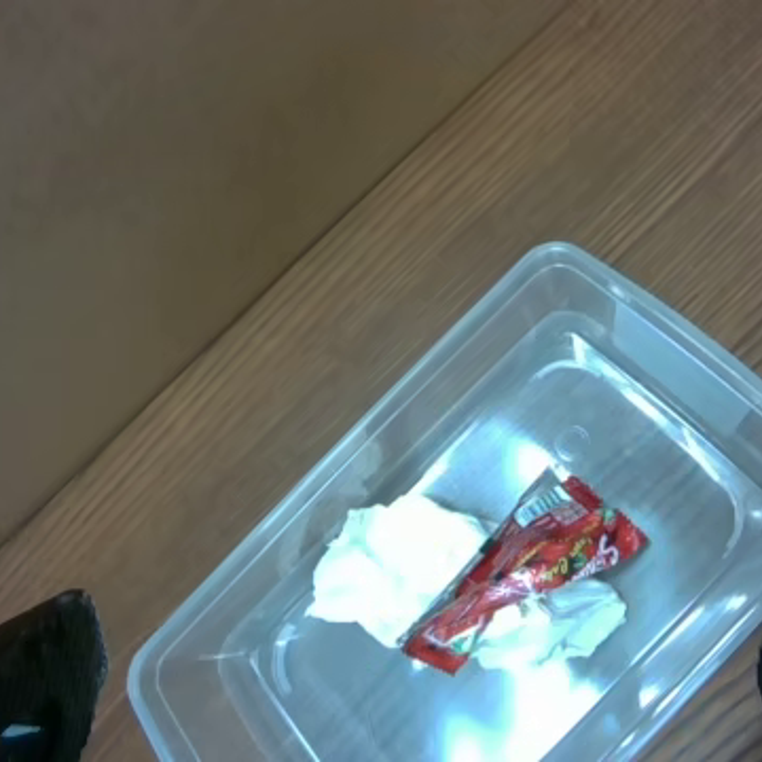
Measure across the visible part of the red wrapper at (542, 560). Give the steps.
Real size ≈ 12.1 cm
Edges: (438, 665), (600, 503)
Size in pixels = sqrt((600 - 438)^2 + (665 - 503)^2) = 229 px
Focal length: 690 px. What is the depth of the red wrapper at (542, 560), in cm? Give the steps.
Depth = focal length * real size / size in pixels = 690 * 12.1 / 229 = 36.5 cm
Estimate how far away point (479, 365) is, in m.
0.395
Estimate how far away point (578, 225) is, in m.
0.461
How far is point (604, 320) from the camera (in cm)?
38.8
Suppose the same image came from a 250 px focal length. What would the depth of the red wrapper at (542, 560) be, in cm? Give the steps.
Depth = focal length * real size / size in pixels = 250 * 12.1 / 229 = 13.2 cm
